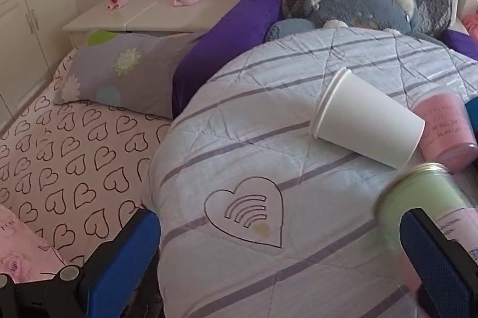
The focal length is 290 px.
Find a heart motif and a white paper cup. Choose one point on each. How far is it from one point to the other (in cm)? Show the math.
Heart motif: pixel (247, 213), depth ≈ 22.6 cm
White paper cup: pixel (364, 118), depth ≈ 24.4 cm
Offset across the image ≈ 12.5 cm
Depth offset = 24.4 - 22.6 = 1.8 cm
Total distance = √(offset across the image² + depth offset²) = √(12.5² + 1.8²) = 12.6 cm
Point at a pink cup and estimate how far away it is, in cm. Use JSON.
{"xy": [447, 128], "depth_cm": 24.0}
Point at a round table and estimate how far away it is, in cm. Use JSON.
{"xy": [284, 288], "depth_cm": 18.2}
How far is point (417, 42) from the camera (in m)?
0.473
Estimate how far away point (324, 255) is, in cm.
20.1
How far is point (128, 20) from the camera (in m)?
1.147
